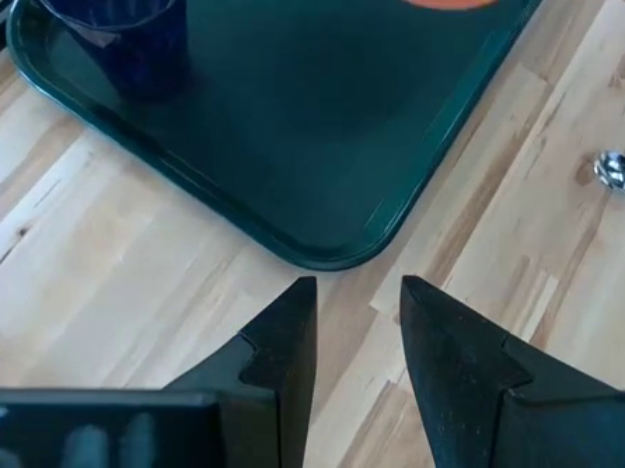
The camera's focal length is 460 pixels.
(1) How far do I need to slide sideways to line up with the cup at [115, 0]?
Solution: Left: 16.7 cm.
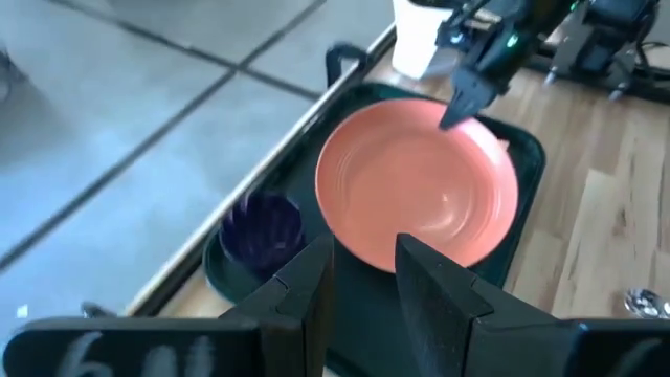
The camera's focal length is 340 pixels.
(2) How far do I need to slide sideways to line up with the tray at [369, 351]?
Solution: Right: 2.5 cm.
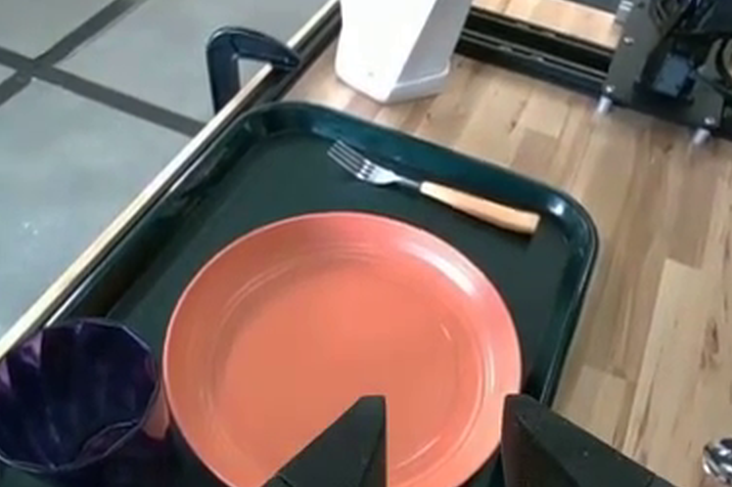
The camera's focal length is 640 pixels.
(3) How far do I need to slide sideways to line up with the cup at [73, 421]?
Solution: Left: 21.2 cm.
